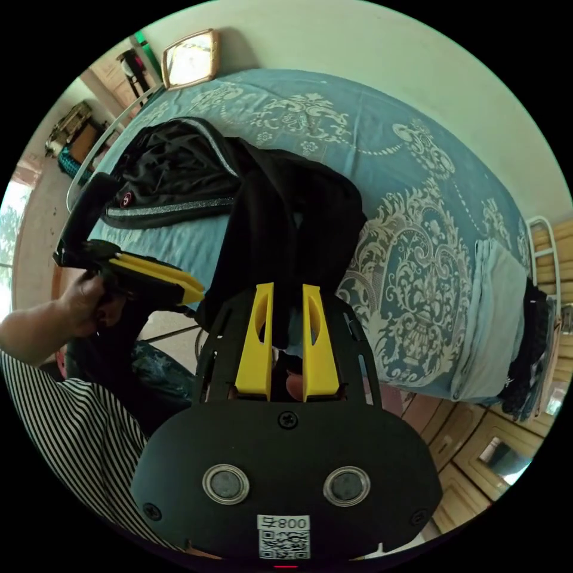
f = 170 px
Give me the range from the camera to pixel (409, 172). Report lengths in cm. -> 30 centimeters.
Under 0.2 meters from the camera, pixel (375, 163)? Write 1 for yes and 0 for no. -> 0
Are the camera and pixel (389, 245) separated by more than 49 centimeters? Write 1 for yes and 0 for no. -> 0
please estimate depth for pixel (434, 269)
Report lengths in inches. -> 11 inches.
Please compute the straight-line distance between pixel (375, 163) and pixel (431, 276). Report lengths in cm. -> 29 centimeters.
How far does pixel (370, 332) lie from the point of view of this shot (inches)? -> 11 inches.
